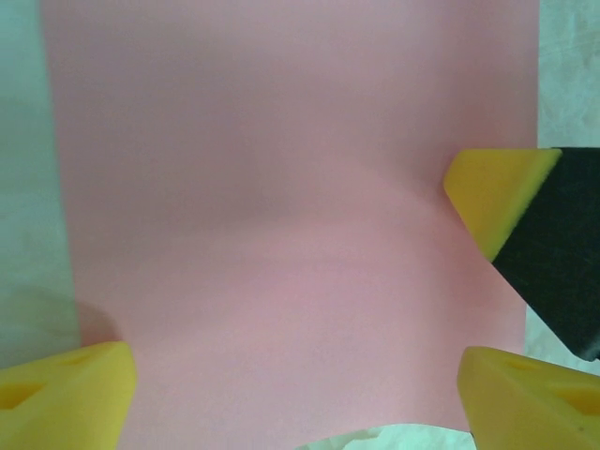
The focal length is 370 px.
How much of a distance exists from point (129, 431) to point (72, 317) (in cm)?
3.8

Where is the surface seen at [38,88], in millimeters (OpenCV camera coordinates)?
(-57, -31, 81)

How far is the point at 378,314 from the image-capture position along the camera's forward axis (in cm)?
15.5

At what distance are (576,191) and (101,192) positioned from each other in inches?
4.64

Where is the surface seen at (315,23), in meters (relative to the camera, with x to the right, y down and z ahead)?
(0.007, -0.066, 0.119)

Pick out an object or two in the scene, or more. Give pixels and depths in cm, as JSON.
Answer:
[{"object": "flat pink paper", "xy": [281, 234], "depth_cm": 12.2}]

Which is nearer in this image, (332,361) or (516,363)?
(516,363)

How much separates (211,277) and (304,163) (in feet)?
0.157

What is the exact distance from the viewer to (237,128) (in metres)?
0.109

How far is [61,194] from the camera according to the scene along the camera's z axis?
0.086 m

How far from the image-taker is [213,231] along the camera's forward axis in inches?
4.27

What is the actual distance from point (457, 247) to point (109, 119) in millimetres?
160

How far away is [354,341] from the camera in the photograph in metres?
0.149

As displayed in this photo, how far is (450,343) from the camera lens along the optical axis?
0.190 metres

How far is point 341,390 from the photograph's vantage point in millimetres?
148

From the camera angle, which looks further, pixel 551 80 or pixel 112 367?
pixel 551 80

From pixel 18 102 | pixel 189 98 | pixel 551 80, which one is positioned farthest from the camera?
pixel 551 80

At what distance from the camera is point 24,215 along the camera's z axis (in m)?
0.082
